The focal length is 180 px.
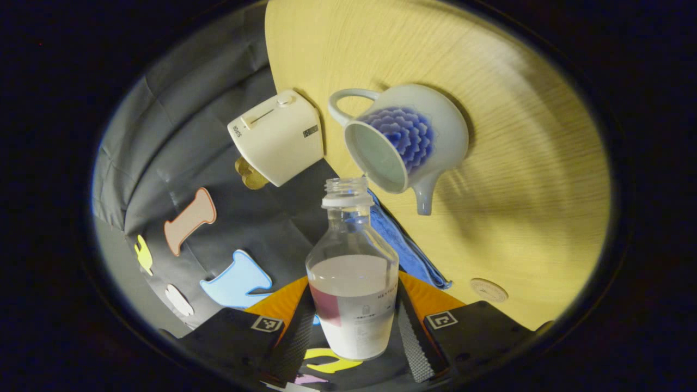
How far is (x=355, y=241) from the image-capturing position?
0.099 m

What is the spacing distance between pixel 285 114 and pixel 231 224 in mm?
365

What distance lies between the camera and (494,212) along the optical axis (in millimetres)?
130

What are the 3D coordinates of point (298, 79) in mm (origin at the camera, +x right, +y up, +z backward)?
(-99, 261, -251)

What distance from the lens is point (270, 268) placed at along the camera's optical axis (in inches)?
16.96

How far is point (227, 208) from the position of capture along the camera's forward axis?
0.405 meters

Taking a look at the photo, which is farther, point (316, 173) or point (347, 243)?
point (316, 173)

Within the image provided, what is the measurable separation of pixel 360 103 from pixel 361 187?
0.483ft

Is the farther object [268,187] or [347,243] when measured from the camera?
[268,187]

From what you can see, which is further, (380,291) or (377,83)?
(377,83)

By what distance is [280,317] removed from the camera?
69mm

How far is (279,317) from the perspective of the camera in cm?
7.0

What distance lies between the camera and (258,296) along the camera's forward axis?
40.0 centimetres

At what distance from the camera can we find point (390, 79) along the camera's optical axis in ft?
0.406

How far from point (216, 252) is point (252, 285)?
0.160 m

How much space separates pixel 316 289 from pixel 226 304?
1.980 ft

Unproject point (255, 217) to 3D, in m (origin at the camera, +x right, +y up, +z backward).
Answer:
(-0.259, -0.059, -0.430)
